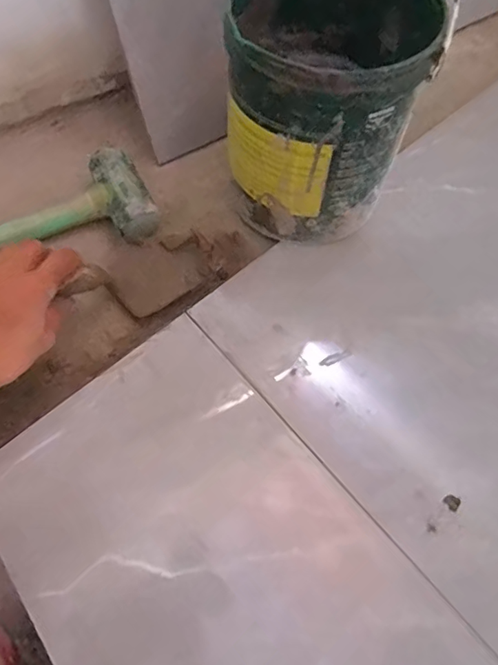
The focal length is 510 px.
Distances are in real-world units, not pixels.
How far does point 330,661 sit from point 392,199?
42.6cm

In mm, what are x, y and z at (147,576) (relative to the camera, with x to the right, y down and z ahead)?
(-78, 185, 402)

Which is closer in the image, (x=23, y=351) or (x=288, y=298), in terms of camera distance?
(x=23, y=351)

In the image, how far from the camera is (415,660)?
39.7 centimetres

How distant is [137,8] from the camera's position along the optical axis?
18.26 inches

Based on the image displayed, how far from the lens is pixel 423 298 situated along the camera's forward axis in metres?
0.527

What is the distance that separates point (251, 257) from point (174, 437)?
0.201 metres

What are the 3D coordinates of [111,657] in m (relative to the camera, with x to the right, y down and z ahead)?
(-0.099, 0.232, 0.381)

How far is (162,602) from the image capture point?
39.9cm

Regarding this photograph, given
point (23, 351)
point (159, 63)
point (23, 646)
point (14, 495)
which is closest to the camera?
point (23, 351)

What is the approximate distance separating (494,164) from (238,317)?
0.364 metres

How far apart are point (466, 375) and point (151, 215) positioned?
1.099 feet

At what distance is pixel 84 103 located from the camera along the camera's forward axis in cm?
57.6

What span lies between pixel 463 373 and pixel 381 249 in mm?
145

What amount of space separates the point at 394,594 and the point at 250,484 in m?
0.133

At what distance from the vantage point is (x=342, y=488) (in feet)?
1.435

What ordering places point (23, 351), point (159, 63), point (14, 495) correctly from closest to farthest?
point (23, 351) < point (14, 495) < point (159, 63)

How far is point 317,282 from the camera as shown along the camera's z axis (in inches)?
20.41

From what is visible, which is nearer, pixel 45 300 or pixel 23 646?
pixel 45 300

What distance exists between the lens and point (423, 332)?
20.21 inches

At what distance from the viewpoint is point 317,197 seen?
18.26 inches

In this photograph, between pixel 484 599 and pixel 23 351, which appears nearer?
pixel 23 351

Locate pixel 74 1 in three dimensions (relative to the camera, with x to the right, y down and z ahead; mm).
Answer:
(-169, -320, 466)
